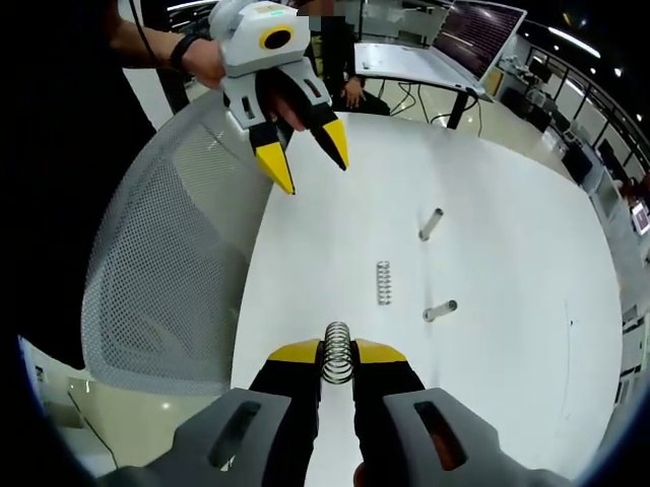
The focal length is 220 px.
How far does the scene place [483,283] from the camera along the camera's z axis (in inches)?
9.71

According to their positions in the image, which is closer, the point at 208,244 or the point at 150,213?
the point at 150,213

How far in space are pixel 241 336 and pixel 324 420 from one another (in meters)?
0.136

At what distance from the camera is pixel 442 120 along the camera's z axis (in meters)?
1.601

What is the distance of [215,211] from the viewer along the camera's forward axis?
293mm

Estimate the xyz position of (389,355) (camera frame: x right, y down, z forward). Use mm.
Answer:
(26, 49, 86)

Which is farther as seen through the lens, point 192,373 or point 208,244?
point 208,244

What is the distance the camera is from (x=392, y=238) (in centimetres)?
27.9

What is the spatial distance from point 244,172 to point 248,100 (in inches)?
8.54

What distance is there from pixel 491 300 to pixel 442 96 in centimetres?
311.2

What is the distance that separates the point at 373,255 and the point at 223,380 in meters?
0.244

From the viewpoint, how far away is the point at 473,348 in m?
0.207

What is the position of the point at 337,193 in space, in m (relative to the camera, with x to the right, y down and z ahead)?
(0.008, -0.082, 0.315)

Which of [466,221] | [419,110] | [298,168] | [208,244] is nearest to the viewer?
[208,244]

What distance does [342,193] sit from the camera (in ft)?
1.032

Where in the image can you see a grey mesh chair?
(172,285)

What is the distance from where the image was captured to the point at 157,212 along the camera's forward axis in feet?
0.626

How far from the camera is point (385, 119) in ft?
1.393
